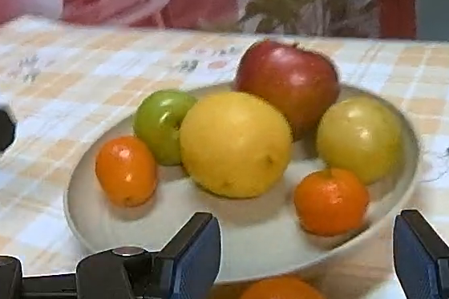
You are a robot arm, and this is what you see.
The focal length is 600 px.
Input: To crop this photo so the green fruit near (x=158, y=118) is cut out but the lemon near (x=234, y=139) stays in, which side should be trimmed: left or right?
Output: Left
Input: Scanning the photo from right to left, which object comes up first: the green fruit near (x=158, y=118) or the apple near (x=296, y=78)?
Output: The apple
